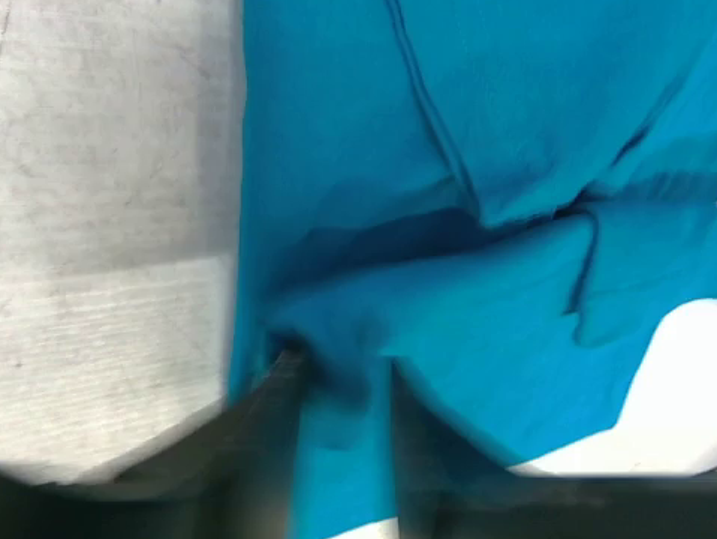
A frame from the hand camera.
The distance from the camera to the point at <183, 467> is 76 millimetres.
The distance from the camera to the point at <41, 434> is 178 millimetres.
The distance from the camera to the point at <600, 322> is 245 millimetres.
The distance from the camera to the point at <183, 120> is 144 millimetres.
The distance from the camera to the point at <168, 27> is 132 millimetres.
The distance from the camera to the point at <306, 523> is 242 millimetres.
